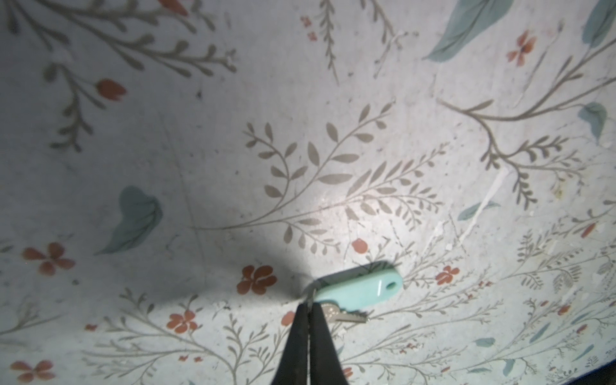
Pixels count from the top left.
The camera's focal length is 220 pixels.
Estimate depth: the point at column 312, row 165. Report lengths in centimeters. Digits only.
7.9
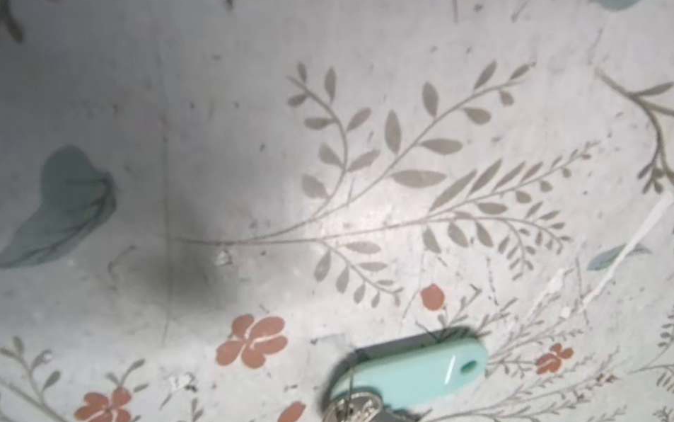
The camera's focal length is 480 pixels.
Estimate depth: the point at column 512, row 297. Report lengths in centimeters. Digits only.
13.6
